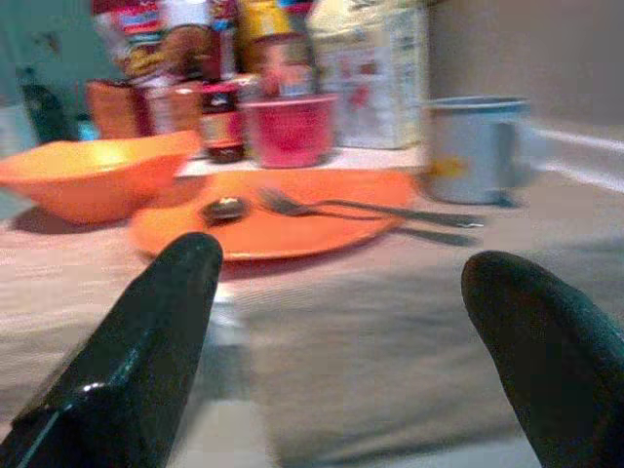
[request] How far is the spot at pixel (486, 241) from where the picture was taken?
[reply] About 26.2 centimetres
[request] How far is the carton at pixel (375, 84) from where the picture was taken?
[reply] About 52.8 centimetres
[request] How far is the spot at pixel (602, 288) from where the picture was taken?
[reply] About 27.3 centimetres
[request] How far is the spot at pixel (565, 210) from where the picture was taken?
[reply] About 29.8 centimetres
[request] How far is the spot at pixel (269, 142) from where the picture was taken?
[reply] About 48.6 centimetres
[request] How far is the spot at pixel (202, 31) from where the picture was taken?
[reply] About 53.9 centimetres
